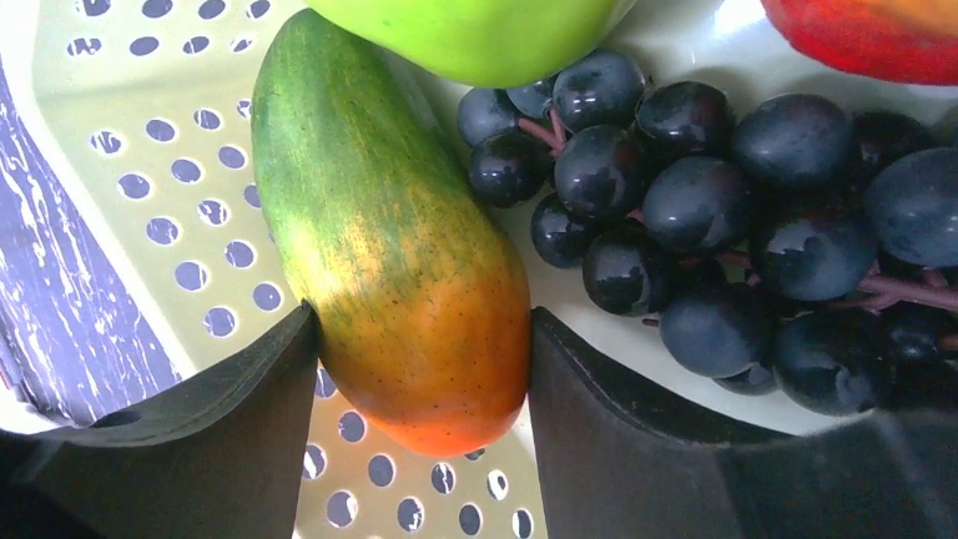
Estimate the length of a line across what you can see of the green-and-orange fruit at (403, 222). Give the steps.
Actual size ≈ 4.9 cm
Edge pixels: (293, 290), (467, 183)
Size in pixels = √((467 - 293)² + (290 - 183)²) = 204 px
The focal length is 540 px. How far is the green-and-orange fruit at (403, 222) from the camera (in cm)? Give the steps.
Distance from the camera = focal length × actual size / size in pixels = 540 × 4.9 / 204 = 13.0 cm
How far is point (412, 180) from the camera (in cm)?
12.3
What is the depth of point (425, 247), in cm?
11.8
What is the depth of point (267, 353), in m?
0.097
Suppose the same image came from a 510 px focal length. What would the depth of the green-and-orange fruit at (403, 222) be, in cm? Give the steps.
Distance from the camera = focal length × actual size / size in pixels = 510 × 4.9 / 204 = 12.2 cm
